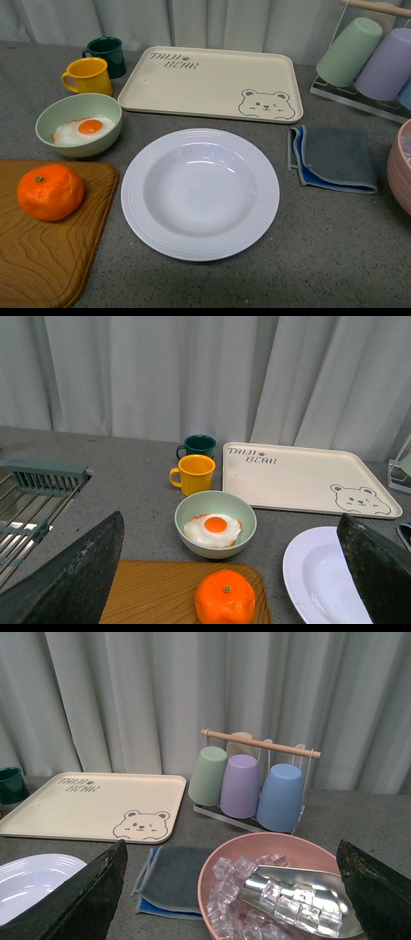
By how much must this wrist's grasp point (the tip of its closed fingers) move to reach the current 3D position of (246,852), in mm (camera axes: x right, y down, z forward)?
(53, 72, 284)

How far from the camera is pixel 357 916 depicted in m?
0.088

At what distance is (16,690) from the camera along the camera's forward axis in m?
0.613

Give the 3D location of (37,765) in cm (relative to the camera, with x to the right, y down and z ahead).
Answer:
(-50.2, -7.2, 75.7)

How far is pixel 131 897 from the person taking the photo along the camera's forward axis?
0.404 meters

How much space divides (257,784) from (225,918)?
0.240m

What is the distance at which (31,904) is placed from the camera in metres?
0.392

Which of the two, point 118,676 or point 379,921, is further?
point 118,676

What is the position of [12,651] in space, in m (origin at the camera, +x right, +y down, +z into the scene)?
(-0.427, -0.304, 0.560)

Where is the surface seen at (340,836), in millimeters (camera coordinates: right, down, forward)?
(279, 98, 526)

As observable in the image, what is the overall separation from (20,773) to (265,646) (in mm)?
667

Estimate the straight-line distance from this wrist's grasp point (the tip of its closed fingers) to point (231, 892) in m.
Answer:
0.254

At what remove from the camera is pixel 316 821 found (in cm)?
57.1

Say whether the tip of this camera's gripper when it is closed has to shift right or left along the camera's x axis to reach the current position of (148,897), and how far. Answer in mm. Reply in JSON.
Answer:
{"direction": "left", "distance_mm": 95}

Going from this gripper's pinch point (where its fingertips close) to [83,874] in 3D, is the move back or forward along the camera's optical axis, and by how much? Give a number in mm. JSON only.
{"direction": "back", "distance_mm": 23}

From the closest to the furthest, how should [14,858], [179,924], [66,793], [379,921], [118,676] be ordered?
[379,921] < [179,924] < [14,858] < [118,676] < [66,793]

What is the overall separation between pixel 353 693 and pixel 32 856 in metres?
0.739

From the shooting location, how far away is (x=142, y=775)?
0.727 m

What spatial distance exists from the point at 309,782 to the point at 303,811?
171 mm

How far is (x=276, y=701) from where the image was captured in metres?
0.629

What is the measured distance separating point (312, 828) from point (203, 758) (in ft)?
0.924

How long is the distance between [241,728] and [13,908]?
57.3 centimetres

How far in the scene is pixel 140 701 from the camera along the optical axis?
0.604 metres

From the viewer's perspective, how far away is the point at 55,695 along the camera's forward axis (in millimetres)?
624

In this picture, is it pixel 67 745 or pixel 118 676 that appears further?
pixel 67 745

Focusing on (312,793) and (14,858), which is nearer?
(14,858)

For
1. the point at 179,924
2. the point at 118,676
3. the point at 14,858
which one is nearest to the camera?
the point at 179,924
